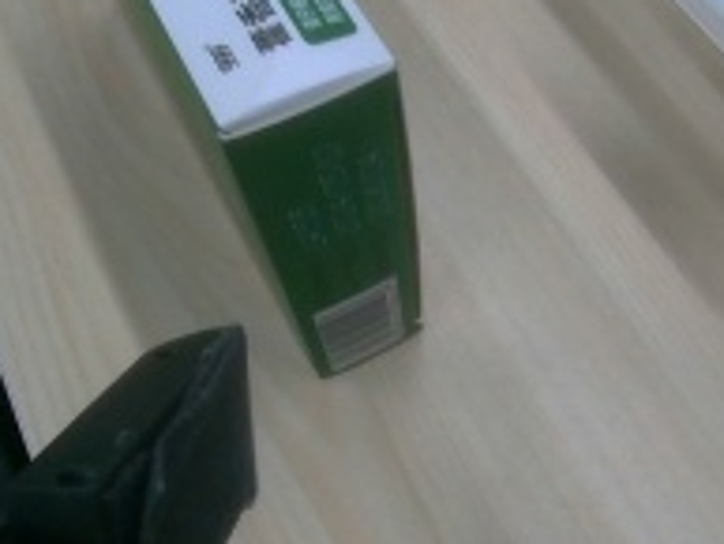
> What's farther from the viewpoint: the spot at pixel (x=106, y=272) or the spot at pixel (x=35, y=523)?
The more distant is the spot at pixel (x=106, y=272).
> What's farther from the viewpoint: the spot at pixel (x=388, y=144) or the spot at pixel (x=140, y=279)?
The more distant is the spot at pixel (x=140, y=279).
> What's farther from the viewpoint: the spot at pixel (x=279, y=61) or the spot at pixel (x=114, y=35)?
The more distant is the spot at pixel (x=114, y=35).
